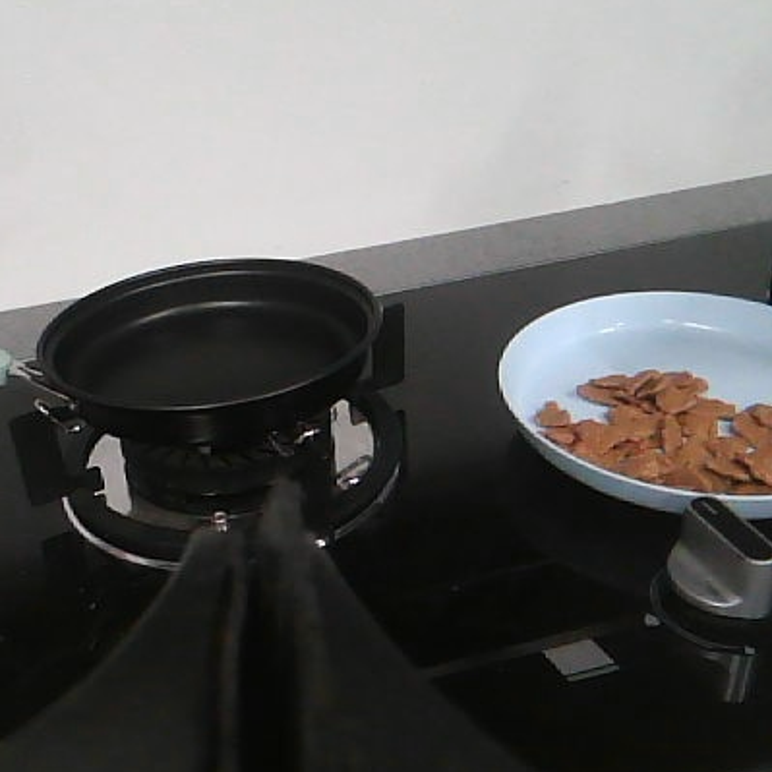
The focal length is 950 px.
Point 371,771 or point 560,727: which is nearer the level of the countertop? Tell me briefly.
The one that's lower is point 560,727.
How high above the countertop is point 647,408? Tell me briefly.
Relative to the countertop, the height of point 647,408 is 0.7 inches.
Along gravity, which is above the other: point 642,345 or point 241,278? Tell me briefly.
Of point 642,345 and point 241,278, point 241,278 is higher.
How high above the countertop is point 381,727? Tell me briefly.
Relative to the countertop, the height of point 381,727 is 8.9 inches.
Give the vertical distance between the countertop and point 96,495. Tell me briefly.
Point 96,495 is 0.6 inches above the countertop.
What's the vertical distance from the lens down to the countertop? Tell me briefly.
The lens's height over the countertop is 11.3 inches.
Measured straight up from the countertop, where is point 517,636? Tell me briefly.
Relative to the countertop, the height of point 517,636 is 0.0 inches.
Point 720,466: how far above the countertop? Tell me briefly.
Relative to the countertop, the height of point 720,466 is 0.7 inches.
